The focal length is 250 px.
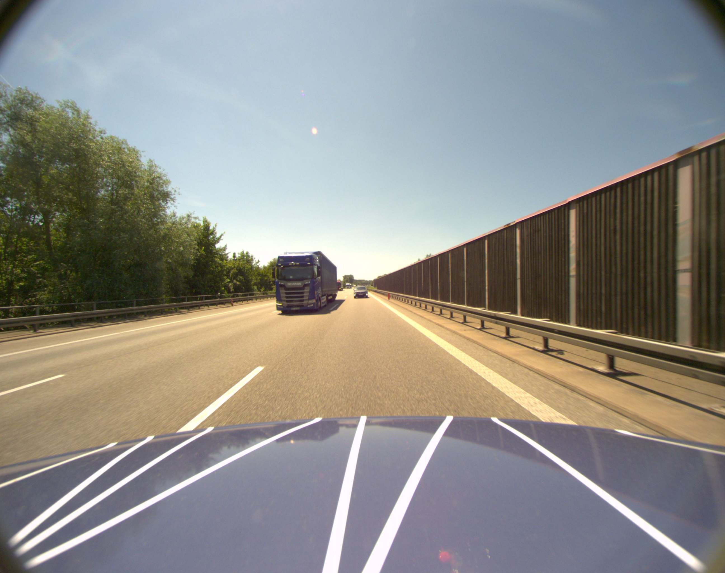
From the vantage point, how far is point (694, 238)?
3727mm

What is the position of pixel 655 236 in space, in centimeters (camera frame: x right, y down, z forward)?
(478, -86, 417)

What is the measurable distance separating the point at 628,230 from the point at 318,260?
46.7 ft

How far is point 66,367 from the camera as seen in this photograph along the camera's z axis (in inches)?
234

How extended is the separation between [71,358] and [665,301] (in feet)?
42.7

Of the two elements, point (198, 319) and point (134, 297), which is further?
point (134, 297)

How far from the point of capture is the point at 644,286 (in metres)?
4.36

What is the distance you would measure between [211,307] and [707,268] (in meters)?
27.7

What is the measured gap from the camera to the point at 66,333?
10.9 m

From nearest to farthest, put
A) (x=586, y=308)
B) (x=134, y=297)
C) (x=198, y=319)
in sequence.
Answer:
(x=586, y=308), (x=198, y=319), (x=134, y=297)

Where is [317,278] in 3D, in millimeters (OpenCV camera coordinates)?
(-2832, -659, 15593)

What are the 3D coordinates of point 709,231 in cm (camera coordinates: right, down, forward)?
(481, -80, 354)

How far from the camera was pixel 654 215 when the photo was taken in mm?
4267

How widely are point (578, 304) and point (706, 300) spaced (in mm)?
2100

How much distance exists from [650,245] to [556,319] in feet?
8.30

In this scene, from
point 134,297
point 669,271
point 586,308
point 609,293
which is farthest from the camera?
point 134,297

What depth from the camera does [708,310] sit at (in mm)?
3559

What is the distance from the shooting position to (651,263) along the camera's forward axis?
431 centimetres

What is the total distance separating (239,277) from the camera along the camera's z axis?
3452cm

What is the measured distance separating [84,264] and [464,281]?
22639 millimetres

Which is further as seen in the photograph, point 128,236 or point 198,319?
point 128,236

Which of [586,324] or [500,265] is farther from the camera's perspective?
[500,265]

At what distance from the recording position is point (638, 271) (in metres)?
4.49
